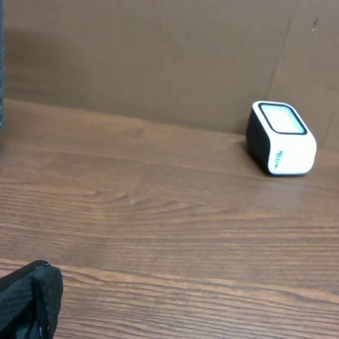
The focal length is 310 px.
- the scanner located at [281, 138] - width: 11.7 cm
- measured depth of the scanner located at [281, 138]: 48.1 cm
